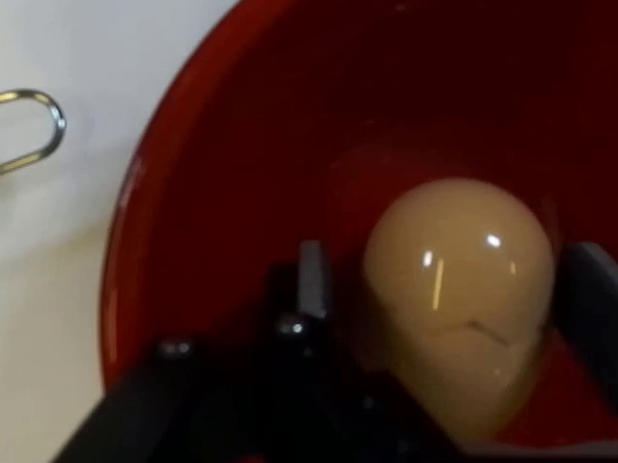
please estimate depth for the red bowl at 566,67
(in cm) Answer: 17.1 cm
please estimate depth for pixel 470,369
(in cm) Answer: 16.1 cm
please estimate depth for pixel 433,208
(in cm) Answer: 16.5 cm
